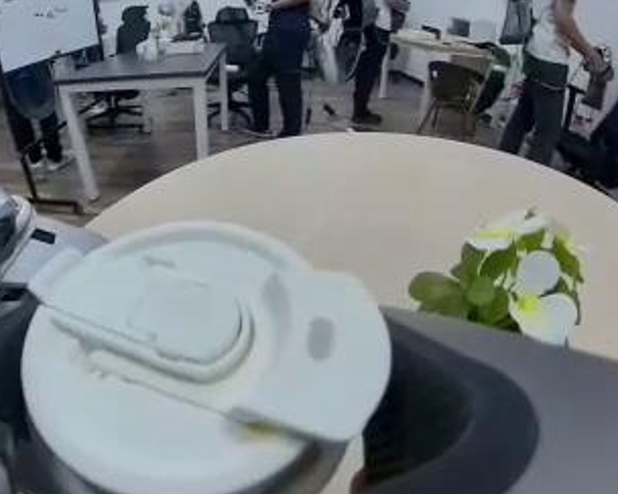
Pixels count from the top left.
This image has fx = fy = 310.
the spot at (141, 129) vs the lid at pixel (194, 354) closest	The lid at pixel (194, 354)
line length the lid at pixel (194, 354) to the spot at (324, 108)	292 centimeters
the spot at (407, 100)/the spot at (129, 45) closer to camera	The spot at (129, 45)
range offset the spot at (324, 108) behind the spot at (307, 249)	231 centimeters
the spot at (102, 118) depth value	207 centimeters
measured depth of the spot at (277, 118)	239 centimeters
